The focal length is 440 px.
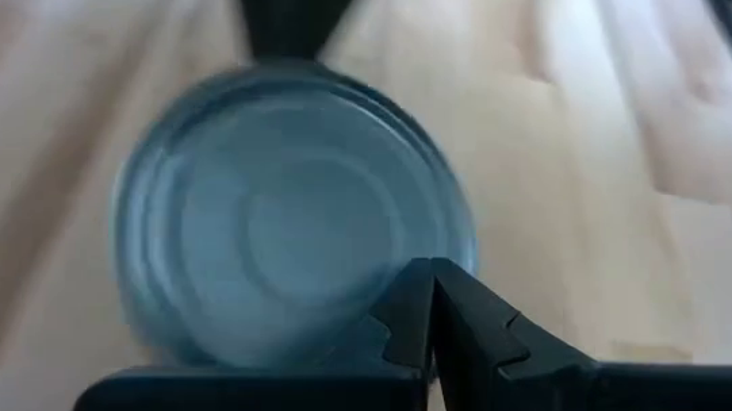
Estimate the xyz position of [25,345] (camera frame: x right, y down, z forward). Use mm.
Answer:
(-79, 33, 106)

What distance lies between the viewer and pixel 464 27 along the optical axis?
183mm

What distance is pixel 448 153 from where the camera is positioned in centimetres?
15.1

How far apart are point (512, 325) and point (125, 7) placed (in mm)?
166

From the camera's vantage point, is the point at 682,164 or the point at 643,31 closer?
the point at 682,164

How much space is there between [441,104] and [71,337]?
0.431 feet

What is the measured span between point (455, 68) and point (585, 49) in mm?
68

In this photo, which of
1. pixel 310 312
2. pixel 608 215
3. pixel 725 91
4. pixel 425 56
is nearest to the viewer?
pixel 310 312

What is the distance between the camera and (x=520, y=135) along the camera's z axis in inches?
6.32

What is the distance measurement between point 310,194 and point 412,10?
103 millimetres

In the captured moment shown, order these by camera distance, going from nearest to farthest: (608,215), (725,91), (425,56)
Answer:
(608,215), (425,56), (725,91)

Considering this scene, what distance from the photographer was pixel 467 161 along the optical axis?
0.151m

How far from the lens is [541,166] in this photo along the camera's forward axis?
0.509 ft

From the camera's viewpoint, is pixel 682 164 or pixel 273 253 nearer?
pixel 273 253

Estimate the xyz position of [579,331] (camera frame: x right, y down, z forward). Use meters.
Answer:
(0.064, 0.038, 0.128)

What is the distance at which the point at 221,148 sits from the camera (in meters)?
0.125

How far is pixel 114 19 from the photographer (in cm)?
15.5

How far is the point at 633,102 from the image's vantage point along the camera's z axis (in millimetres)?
180

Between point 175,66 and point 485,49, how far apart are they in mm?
118

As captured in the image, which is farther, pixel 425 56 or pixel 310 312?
pixel 425 56

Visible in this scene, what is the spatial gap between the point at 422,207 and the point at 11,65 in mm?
133

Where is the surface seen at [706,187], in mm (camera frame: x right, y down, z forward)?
(135, -7, 164)

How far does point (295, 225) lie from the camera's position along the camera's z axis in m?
0.124
